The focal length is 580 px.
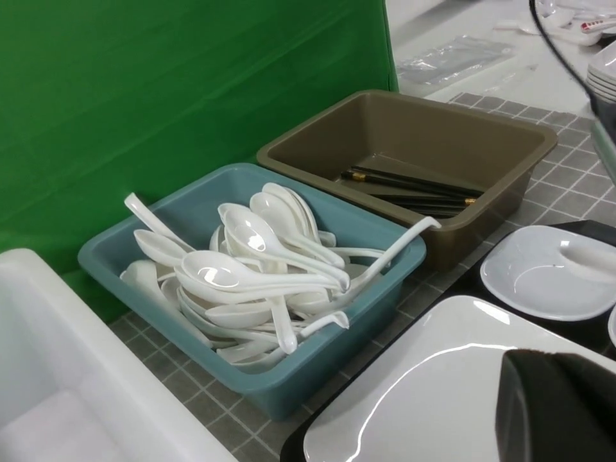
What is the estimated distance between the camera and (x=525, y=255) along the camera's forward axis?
23.49 inches

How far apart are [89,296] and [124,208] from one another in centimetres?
10.1

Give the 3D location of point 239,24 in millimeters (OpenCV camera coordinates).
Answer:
(-77, -231, 657)

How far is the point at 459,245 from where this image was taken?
1.928 ft

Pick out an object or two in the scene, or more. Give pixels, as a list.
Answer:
- spoon [598,265]

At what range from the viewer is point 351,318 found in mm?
466

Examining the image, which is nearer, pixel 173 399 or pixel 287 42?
pixel 173 399

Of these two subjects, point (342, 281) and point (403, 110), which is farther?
point (403, 110)

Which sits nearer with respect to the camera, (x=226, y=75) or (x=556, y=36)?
(x=226, y=75)

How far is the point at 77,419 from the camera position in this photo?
54.3cm

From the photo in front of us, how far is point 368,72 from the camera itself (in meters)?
0.836

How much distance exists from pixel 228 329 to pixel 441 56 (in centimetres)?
79.0

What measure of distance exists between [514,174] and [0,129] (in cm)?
48.8

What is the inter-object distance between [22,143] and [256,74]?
0.900 feet

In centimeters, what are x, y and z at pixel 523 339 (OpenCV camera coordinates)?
(19.4, 9.8, 51.5)

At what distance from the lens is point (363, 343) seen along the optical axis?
21.42 inches

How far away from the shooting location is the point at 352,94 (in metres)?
0.815

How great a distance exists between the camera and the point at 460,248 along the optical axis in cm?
59.4
